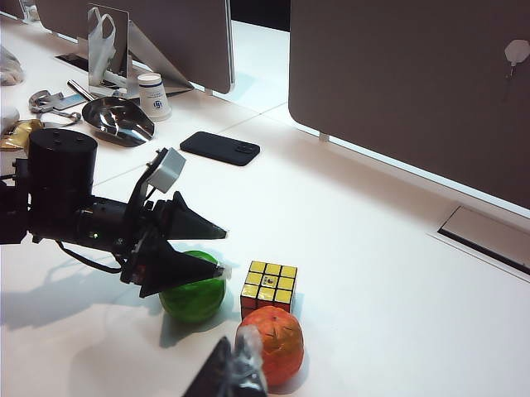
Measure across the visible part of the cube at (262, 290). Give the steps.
Actual span ~ 5.9 cm
Edges: (242, 288), (294, 294)
Span in the image = sqrt((294 - 242)**2 + (294 - 288)**2) = 52 px
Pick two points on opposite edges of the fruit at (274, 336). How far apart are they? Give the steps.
Actual span ~ 7.2 cm
Edges: (261, 308), (293, 375)
Span in the image = sqrt((293 - 261)**2 + (375 - 308)**2) = 74 px
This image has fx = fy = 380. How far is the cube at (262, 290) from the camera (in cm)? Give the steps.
Distance from the camera = focal length * actual span / span in the image = 380 * 5.9 / 52 = 43.1 cm
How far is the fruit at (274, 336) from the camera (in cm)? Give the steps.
Distance from the camera = focal length * actual span / span in the image = 380 * 7.2 / 74 = 37.0 cm
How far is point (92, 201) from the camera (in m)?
0.407
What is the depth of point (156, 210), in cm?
45.1
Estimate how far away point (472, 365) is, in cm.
41.7
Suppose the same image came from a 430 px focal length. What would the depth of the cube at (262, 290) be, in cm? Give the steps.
Distance from the camera = focal length * actual span / span in the image = 430 * 5.9 / 52 = 48.8 cm
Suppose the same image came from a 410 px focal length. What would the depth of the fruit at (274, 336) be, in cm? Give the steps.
Distance from the camera = focal length * actual span / span in the image = 410 * 7.2 / 74 = 39.9 cm
